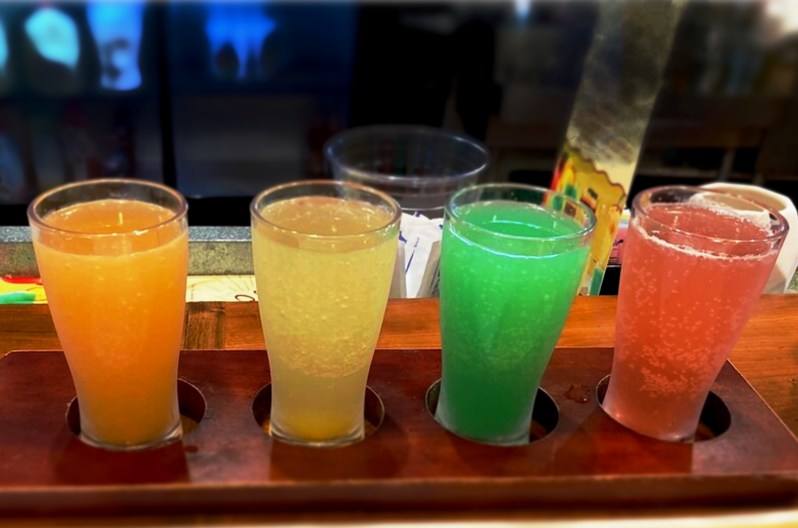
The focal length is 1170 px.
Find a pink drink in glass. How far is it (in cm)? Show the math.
Position in the image: (684, 302)
Edges: (642, 431), (720, 195)
Apparent size = sqrt((720 - 642)^2 + (431 - 195)^2) = 249 px
True size: about 9.5 cm
Distance = focal length * true size / apparent size = 1170 * 9.5 / 249 = 44.6 cm
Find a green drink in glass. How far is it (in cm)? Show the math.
Position in the image: (504, 304)
Edges: (478, 440), (528, 187)
Apparent size = sqrt((528 - 478)^2 + (440 - 187)^2) = 258 px
True size: about 9.6 cm
Distance = focal length * true size / apparent size = 1170 * 9.6 / 258 = 43.5 cm
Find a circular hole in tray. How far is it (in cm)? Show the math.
Position in the image: (184, 402)
Edges: (66, 418), (203, 405)
Apparent size = sqrt((203 - 66)^2 + (418 - 405)^2) = 138 px
True size: about 5.4 cm
Distance = focal length * true size / apparent size = 1170 * 5.4 / 138 = 45.8 cm
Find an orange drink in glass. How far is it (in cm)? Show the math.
Position in the image: (116, 301)
Edges: (102, 180), (135, 448)
Apparent size = sqrt((135 - 102)^2 + (448 - 180)^2) = 270 px
True size: about 9.6 cm
Distance = focal length * true size / apparent size = 1170 * 9.6 / 270 = 41.6 cm
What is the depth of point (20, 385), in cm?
45.5
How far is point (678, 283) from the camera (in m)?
0.431
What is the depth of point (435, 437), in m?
0.438
